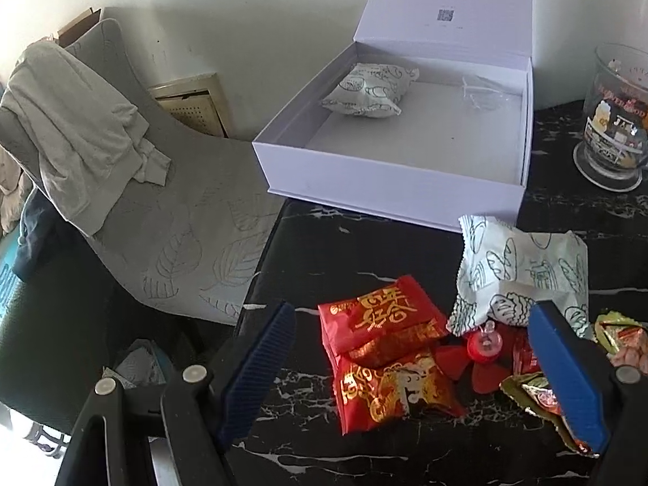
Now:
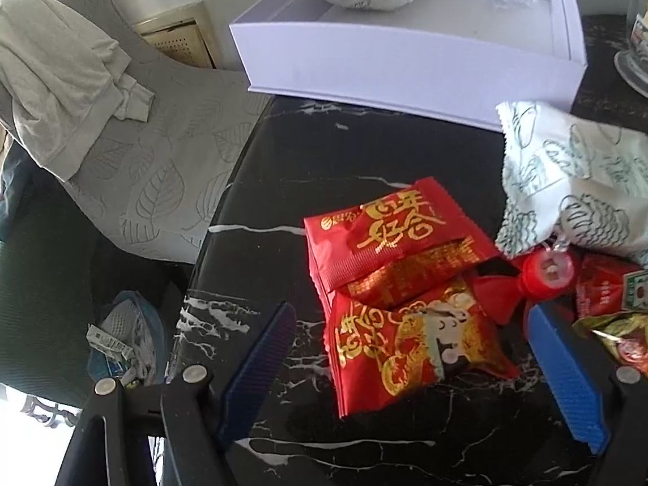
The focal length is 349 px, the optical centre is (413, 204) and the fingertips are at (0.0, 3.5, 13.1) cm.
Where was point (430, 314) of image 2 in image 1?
[402, 372]
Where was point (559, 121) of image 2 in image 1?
[500, 235]
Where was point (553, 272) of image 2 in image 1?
[487, 345]
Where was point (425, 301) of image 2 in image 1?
[402, 362]
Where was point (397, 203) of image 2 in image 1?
[383, 296]
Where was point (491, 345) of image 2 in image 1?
[443, 392]
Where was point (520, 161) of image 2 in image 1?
[471, 264]
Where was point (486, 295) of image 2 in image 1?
[444, 359]
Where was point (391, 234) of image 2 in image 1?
[378, 318]
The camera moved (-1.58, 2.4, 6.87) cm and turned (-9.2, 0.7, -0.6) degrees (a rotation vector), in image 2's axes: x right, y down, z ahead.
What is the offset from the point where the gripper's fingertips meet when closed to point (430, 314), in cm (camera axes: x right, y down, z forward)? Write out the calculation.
In image 1: (402, 372)
Lens distortion: too large to triangulate
Estimated depth: about 12.2 cm
Right of the camera: about 0.6 cm
Down from the camera: about 4.0 cm
From the fingertips = (right, down, depth) - fingertips = (0.6, 4.0, 12.2) - (0.0, 3.5, 13.1) = (0.6, 0.5, -0.9) cm
Is that point where the fingertips would close? yes
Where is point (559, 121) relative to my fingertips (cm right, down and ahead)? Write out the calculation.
In image 1: (500, 235)
Lens distortion: too large to triangulate
Estimated depth: about 14.8 cm
Right of the camera: about 6.7 cm
Down from the camera: about -3.8 cm
From the fingertips = (right, down, depth) - fingertips = (6.7, -3.8, 14.8) - (0.0, 3.5, 13.1) = (6.7, -7.3, 1.7) cm
Is that point where the fingertips would close? no
